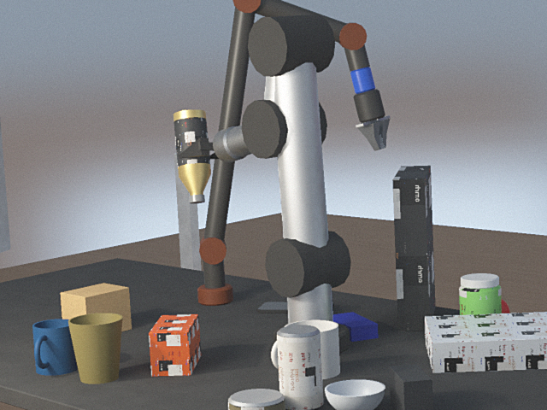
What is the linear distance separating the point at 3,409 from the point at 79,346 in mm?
2512

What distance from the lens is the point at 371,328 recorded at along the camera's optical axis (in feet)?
8.087

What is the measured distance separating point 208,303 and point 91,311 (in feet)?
1.056

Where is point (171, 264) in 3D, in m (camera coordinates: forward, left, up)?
(7.180, 0.544, -0.316)

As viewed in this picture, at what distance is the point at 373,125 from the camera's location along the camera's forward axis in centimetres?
277.5

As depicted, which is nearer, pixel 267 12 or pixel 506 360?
pixel 506 360

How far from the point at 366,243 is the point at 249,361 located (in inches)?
203.70

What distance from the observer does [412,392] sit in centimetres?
197.4

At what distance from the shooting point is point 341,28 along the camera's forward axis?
2.777 meters

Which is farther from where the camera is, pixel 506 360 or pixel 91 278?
pixel 91 278

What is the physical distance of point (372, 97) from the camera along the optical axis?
9.134 feet

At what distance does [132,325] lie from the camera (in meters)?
2.677

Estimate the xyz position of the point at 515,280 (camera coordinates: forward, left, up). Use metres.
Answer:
(6.323, -1.136, -0.355)

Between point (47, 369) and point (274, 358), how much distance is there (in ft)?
1.353

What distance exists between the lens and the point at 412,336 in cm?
246.7

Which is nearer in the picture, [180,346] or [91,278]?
[180,346]

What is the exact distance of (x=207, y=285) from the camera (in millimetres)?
2826
